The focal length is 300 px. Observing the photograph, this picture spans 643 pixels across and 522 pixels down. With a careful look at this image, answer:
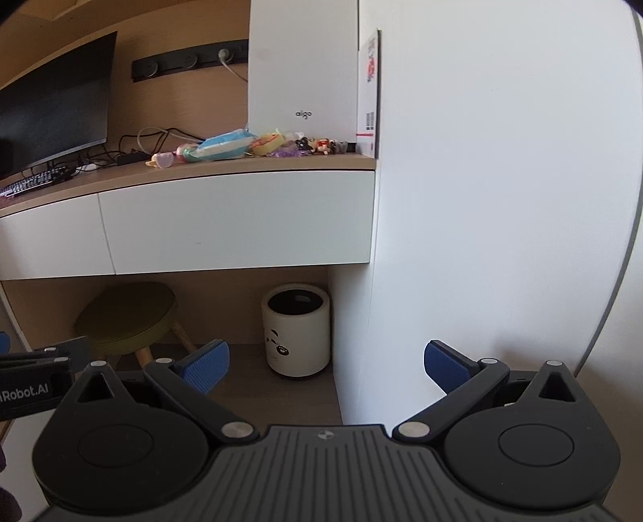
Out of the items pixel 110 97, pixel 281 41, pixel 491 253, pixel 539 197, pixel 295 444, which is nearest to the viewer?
pixel 295 444

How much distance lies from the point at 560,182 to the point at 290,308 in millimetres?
1010

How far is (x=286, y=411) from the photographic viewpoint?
0.953 m

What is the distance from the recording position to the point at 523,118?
143mm

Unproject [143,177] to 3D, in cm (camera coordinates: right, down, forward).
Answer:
(-30.4, -16.1, 40.7)

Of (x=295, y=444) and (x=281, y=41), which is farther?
(x=281, y=41)

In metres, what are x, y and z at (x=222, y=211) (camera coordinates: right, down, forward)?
(-0.168, -0.101, 0.451)

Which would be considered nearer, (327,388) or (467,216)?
(467,216)

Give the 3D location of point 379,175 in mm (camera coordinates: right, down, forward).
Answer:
(80, -151, 432)

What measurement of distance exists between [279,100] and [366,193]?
25.3 centimetres

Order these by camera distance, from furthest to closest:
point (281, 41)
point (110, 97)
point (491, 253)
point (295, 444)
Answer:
point (110, 97) > point (281, 41) > point (491, 253) > point (295, 444)

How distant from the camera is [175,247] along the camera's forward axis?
0.464 meters

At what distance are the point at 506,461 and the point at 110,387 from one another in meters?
0.097

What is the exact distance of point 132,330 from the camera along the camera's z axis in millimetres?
762

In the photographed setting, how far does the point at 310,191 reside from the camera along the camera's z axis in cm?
45.7

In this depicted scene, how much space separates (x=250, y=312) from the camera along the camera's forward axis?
115.8cm

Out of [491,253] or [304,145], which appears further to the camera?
[304,145]

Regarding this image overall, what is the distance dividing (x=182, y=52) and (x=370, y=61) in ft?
2.429

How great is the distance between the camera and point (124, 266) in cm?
46.9

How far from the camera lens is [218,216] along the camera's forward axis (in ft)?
1.488

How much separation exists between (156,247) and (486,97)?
0.517 m

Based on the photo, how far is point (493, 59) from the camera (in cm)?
15.0

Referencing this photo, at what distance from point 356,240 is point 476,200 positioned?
298 millimetres
